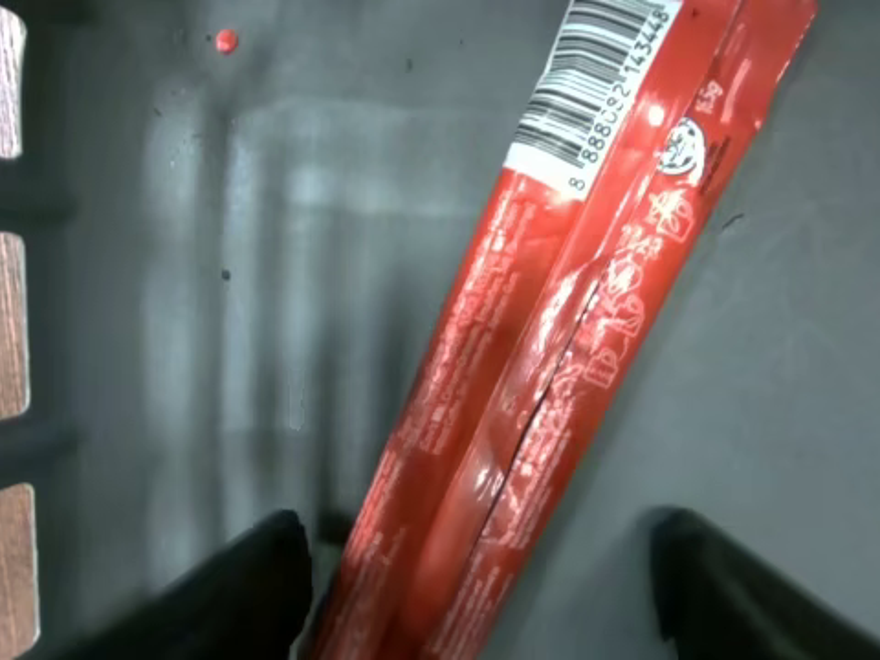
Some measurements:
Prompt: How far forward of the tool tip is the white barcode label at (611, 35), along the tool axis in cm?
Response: Approximately 1.9 centimeters

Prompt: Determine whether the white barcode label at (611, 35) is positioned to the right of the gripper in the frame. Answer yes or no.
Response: Yes

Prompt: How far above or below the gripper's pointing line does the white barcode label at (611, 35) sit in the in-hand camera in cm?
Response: 7.3 centimeters up

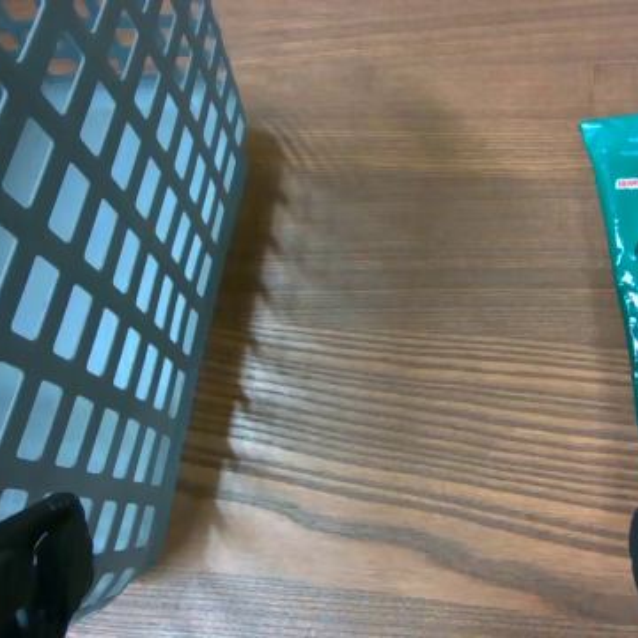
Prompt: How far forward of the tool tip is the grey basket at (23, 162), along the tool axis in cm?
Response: Approximately 11.0 centimeters

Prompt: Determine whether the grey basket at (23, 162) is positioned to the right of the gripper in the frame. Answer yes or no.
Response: No

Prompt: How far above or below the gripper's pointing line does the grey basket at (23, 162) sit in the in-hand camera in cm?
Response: 3.8 centimeters up

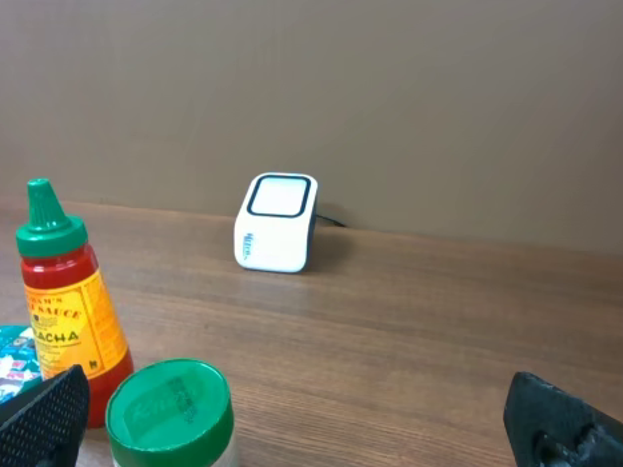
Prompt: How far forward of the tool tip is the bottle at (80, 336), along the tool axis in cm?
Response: Approximately 15.7 centimeters

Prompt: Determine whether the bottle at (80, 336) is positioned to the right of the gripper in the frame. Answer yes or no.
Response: No

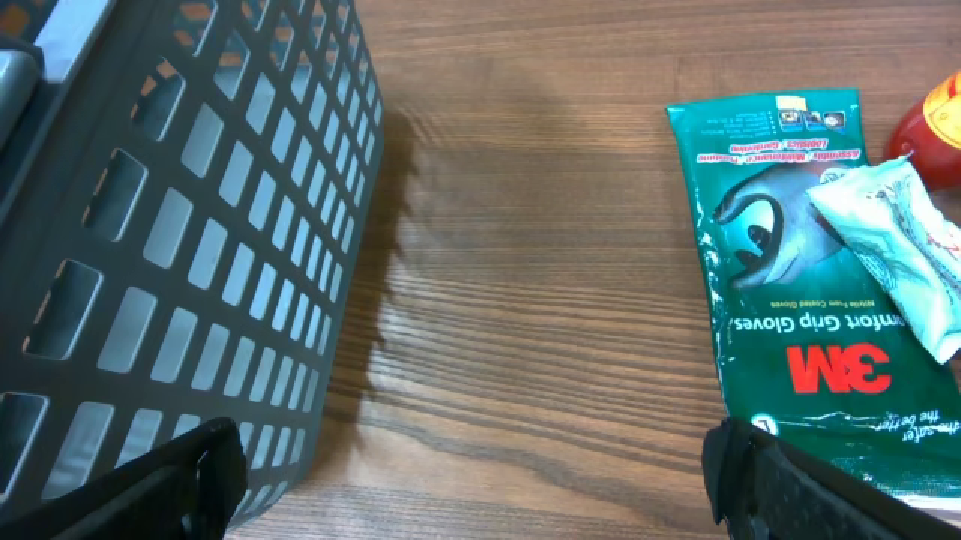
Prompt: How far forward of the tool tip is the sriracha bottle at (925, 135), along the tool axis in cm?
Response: Approximately 26.0 centimeters

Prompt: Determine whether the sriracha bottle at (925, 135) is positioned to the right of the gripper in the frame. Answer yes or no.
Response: Yes

